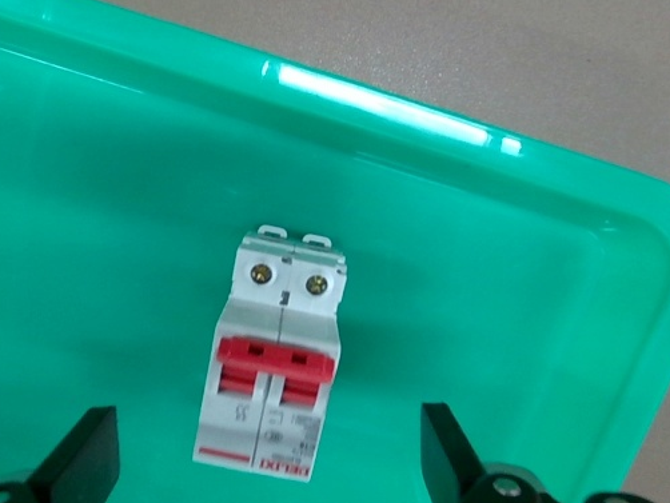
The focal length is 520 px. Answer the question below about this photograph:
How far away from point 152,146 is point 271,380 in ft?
0.330

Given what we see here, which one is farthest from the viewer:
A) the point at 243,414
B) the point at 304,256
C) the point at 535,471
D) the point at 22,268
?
the point at 535,471

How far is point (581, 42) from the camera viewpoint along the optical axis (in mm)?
189

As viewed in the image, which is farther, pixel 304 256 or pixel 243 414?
pixel 304 256

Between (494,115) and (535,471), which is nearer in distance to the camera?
(494,115)

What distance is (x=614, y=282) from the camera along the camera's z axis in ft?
0.657

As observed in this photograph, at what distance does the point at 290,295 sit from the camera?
16.7 centimetres

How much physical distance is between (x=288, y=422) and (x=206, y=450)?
26 mm

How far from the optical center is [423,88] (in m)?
0.191

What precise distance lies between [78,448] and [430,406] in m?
0.092

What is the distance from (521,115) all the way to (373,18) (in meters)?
0.066

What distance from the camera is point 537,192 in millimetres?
187

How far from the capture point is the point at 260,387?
148 millimetres

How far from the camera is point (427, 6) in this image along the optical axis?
0.601ft

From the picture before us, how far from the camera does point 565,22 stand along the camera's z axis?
0.187m

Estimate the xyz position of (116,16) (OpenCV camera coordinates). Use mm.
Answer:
(-68, -73, 152)

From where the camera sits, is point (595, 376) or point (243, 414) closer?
point (243, 414)

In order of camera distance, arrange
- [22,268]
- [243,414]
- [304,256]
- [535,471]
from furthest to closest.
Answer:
[535,471] > [22,268] > [304,256] > [243,414]

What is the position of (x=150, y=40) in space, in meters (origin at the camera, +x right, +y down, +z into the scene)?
(-0.058, -0.066, 0.154)

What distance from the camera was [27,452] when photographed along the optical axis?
21.7cm

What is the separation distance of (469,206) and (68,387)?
179mm

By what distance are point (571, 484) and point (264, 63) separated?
192 millimetres

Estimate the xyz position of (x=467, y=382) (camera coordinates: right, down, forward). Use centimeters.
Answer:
(5.4, 5.4, 21.9)
